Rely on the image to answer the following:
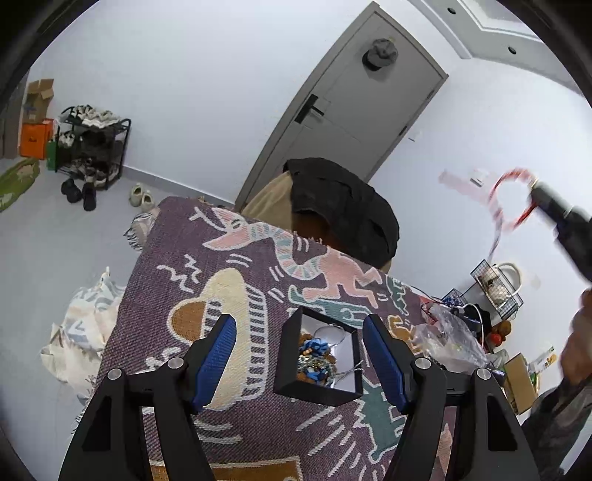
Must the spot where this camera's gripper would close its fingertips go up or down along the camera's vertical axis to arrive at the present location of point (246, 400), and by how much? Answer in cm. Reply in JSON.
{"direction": "down", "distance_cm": 13.6}

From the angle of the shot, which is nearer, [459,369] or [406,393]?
[406,393]

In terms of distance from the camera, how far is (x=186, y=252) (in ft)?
1.098

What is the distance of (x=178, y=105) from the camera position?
1.121m

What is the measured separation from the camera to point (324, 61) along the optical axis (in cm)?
108.3

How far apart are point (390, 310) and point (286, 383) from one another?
0.419 m

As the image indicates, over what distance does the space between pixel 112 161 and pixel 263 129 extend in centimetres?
114.1

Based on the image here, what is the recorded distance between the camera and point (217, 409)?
0.202m

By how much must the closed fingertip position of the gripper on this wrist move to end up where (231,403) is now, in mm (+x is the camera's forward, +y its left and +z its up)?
(85, 76, -133)

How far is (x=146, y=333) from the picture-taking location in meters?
0.211

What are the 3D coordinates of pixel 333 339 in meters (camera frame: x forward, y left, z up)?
(0.349, -0.057, -0.132)

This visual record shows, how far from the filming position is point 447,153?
3.732 ft

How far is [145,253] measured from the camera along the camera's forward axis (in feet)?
0.917

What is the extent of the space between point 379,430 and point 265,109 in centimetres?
166.8

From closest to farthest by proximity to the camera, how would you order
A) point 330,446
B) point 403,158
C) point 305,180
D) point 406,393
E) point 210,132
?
point 406,393
point 330,446
point 305,180
point 210,132
point 403,158

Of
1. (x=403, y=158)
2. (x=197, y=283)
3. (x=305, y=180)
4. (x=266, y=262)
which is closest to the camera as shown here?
(x=197, y=283)

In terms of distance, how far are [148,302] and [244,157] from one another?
1.511 m

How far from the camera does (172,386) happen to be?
6.0 cm

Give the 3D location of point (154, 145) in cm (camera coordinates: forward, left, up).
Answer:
(127.0, 103.8, 81.3)

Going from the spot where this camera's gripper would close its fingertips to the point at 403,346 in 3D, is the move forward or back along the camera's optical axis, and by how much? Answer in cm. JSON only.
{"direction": "back", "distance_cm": 4.5}

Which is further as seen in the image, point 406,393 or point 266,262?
point 266,262

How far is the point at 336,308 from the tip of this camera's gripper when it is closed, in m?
0.335

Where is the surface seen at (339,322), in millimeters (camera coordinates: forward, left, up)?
(332, -63, -99)

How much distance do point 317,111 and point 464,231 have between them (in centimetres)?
121.3

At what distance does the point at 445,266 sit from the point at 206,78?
72.01 inches

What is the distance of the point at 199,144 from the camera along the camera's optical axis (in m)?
1.368

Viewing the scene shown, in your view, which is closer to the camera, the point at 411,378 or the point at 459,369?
the point at 411,378
